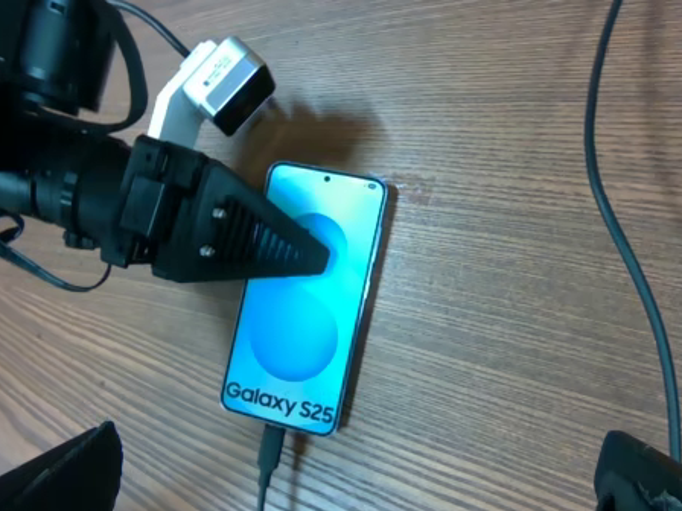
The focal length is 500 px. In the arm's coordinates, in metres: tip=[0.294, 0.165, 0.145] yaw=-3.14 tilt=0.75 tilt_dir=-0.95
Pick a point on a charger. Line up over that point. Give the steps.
Charger: at (274, 455)
Going straight down, the gripper lands at: (516, 395)
Error right in the picture ≈ -0.137 m
Error up in the picture ≈ -0.041 m
Picture right, in the arm's axes = (cos(yaw), sin(yaw)) = (cos(-3.14), sin(-3.14)) = (-1.000, -0.002)
Picture up, in the arm's axes = (-sin(yaw), cos(yaw)) = (0.002, -1.000)
Move = error right × picture right + error up × picture up = -0.137 × (-1.000, -0.002) + (-0.041) × (0.002, -1.000) = (0.137, 0.041) m
New position = tip + move = (0.294, 0.165) + (0.137, 0.041) = (0.431, 0.206) m
Distance to move = √(0.137² + 0.041²) = 0.143 m
Lined up already (within 0.02 m)? 0.143 ≥ 0.02, so no
